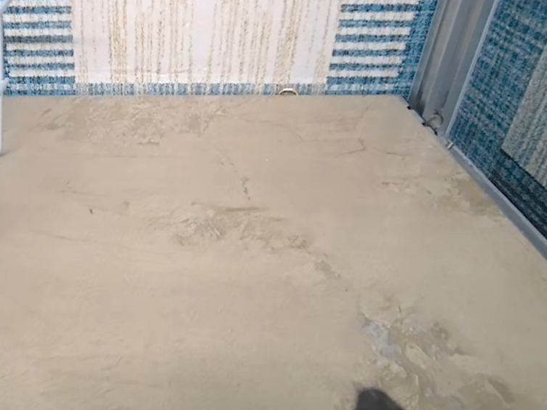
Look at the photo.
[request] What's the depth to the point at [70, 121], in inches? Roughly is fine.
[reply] 15
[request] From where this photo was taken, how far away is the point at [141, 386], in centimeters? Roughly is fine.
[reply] 23
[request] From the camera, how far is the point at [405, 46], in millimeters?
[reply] 527
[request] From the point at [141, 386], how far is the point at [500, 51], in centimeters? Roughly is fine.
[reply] 41
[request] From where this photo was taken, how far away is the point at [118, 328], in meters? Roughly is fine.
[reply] 0.25
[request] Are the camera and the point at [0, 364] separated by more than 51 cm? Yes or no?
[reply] no
